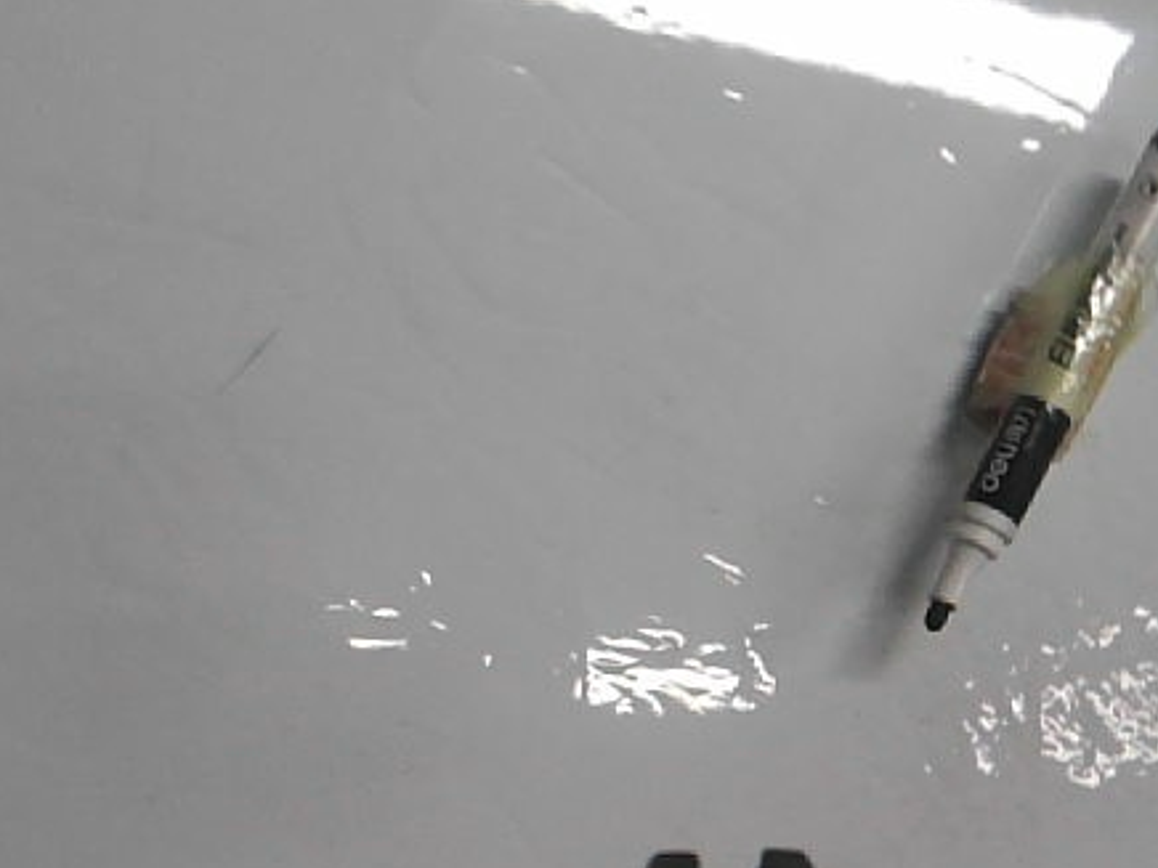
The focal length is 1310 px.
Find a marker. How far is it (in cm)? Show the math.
Pixel: (1066, 330)
Edge pixels: (997, 335), (1096, 393)
Apparent size = sqrt((1096 - 997)^2 + (393 - 335)^2) = 115 px
True size ≈ 2.6 cm
Depth = focal length * true size / apparent size = 1310 * 2.6 / 115 = 29.6 cm
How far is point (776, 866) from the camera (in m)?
0.106
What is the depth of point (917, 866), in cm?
31.3
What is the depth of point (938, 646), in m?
0.310
